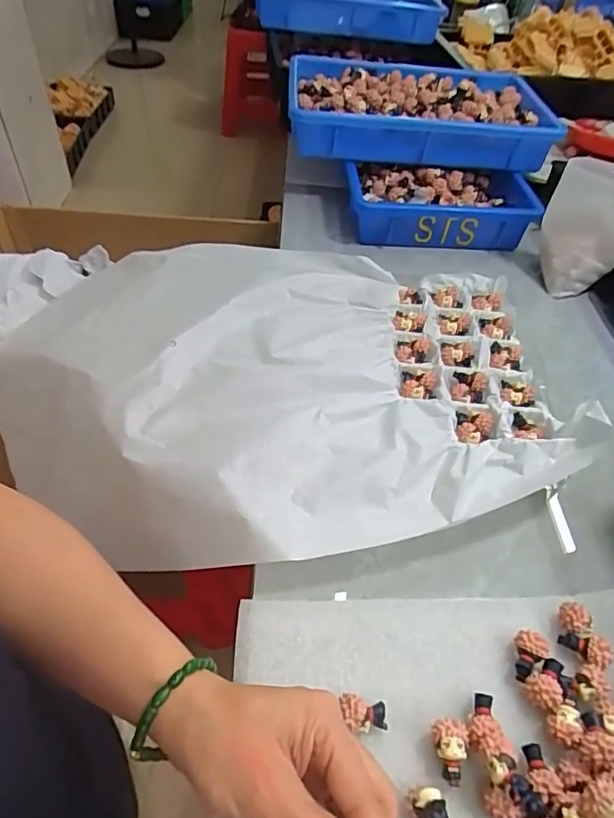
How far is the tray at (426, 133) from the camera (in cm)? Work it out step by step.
Endpoints: (288, 105), (566, 129)
Physical size ≈ 42.8 cm
Size in pixels = sqrt((566 - 288)^2 + (129 - 105)^2) = 279 px
Focal length ≈ 520 px
Depth = focal length * physical size / size in pixels = 520 * 42.8 / 279 = 79.8 cm
